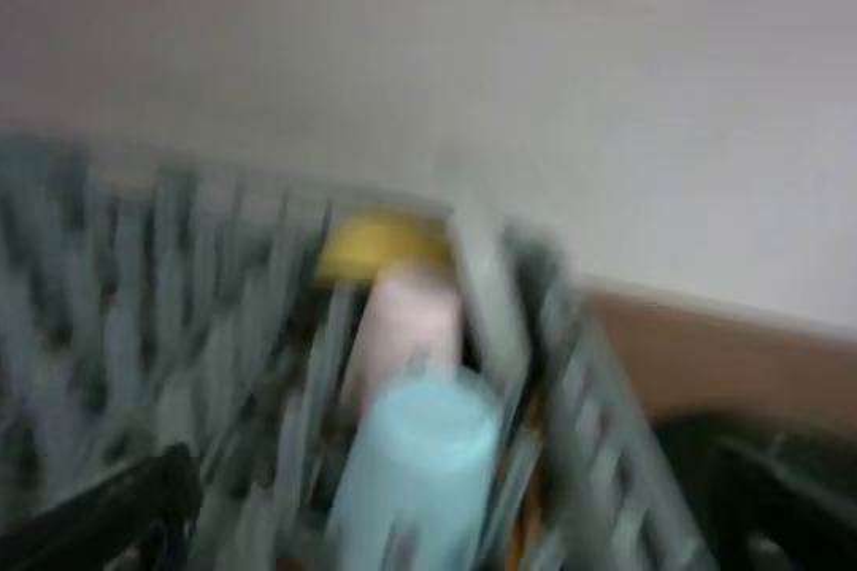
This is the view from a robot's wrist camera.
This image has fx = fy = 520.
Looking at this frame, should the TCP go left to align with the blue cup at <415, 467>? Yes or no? Yes.
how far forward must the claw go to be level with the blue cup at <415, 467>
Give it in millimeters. About 82 millimeters.
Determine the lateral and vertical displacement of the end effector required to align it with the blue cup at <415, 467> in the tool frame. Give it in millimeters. Left by 15 millimeters, then down by 83 millimeters.
